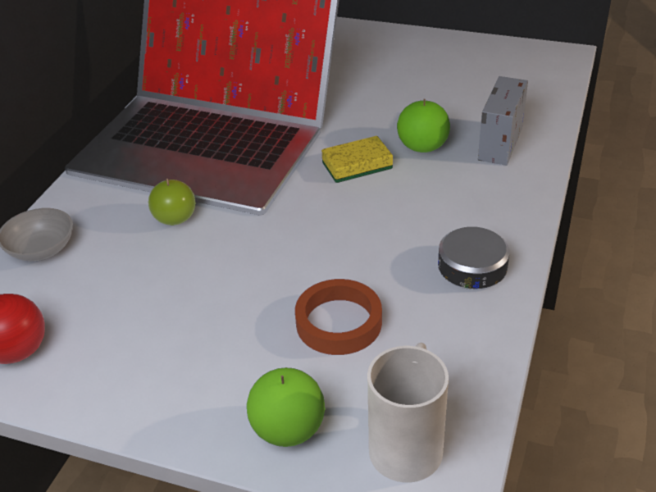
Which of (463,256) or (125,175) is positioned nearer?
(463,256)

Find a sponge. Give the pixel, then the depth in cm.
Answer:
(357, 159), 120.7 cm

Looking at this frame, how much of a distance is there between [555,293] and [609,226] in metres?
0.345

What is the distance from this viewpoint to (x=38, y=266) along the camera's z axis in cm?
109.8

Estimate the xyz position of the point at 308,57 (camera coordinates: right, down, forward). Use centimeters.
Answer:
(-2.9, -28.1, 128.1)

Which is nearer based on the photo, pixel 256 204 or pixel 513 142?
pixel 256 204

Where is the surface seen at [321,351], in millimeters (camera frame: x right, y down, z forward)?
(-8, 118, 964)

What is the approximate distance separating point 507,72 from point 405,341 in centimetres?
63.3

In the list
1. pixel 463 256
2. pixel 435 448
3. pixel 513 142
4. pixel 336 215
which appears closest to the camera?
pixel 435 448

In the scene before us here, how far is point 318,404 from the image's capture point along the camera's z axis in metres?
0.843

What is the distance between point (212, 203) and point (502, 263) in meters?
0.405

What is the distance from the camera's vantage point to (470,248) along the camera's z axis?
3.402 ft

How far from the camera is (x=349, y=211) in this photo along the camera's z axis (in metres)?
1.158

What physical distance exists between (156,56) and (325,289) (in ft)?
1.864

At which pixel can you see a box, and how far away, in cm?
[502, 120], 117.8 cm

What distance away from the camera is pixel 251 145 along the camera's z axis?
4.150ft

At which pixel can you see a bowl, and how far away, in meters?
(36, 234), 1.141 meters

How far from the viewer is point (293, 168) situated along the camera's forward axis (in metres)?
1.222

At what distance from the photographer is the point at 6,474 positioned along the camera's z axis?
1.459 metres

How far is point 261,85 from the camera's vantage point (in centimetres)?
131.5
